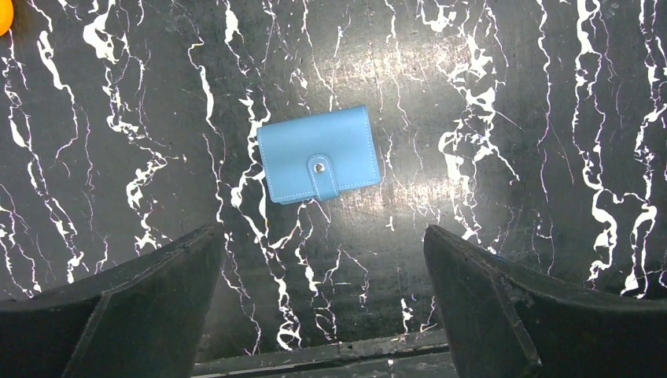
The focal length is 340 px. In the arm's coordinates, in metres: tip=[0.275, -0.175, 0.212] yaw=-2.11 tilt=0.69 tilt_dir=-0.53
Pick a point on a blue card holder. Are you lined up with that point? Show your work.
Blue card holder: at (315, 147)
Going straight down, the gripper lands at: (325, 177)
Error right in the image ≈ -0.010 m
Error up in the image ≈ 0.028 m
Image right, in the arm's axes = (cos(yaw), sin(yaw)) = (cos(-2.11), sin(-2.11)) = (-0.513, -0.858)
Image up, in the arm's axes = (-sin(yaw), cos(yaw)) = (0.858, -0.513)
Move = error right × image right + error up × image up = -0.010 × (-0.513, -0.858) + 0.028 × (0.858, -0.513) = (0.029, -0.006) m
Target = tip + move = (0.275, -0.175) + (0.029, -0.006) = (0.304, -0.181) m
Distance to move = √(0.029² + (-0.006)²) = 0.030 m
Lined up (within 0.02 m)? 0.030 ≥ 0.02, so no
